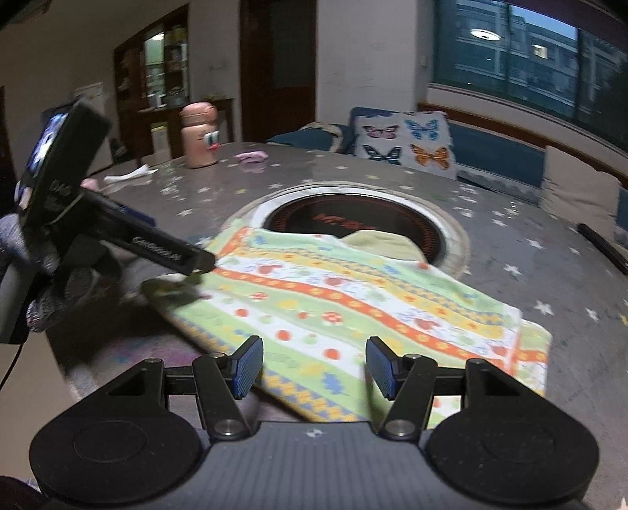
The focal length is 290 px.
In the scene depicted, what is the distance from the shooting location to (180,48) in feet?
8.33

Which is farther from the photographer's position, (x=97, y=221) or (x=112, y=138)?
(x=112, y=138)

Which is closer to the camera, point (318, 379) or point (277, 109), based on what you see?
point (318, 379)

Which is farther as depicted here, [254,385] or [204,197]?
[204,197]

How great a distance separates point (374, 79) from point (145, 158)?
324.9cm

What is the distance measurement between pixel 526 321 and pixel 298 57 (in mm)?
2823

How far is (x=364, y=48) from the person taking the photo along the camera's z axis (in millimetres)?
1655

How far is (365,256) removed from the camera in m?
0.27

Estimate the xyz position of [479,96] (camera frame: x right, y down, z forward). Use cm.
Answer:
(137.6, -146.2, 181.5)

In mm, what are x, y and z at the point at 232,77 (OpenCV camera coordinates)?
(-802, -1920, 2330)

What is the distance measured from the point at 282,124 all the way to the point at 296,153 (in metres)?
2.19

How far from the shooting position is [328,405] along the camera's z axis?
0.15 metres

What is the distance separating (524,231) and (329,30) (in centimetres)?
223.0

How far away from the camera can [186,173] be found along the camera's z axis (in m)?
0.58

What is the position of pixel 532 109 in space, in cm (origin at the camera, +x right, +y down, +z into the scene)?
(181.3, -135.1, 162.2)

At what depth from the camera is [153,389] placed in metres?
0.07

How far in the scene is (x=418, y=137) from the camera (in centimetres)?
152.1

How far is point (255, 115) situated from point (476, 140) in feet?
6.82

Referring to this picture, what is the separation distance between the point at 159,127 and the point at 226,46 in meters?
1.96

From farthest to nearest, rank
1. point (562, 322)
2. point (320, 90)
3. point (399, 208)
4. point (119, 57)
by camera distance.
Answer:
point (119, 57), point (320, 90), point (399, 208), point (562, 322)

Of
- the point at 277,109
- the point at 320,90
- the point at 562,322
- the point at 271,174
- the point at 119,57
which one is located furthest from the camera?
the point at 119,57

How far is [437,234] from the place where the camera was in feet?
1.20

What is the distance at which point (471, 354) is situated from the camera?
0.601 ft
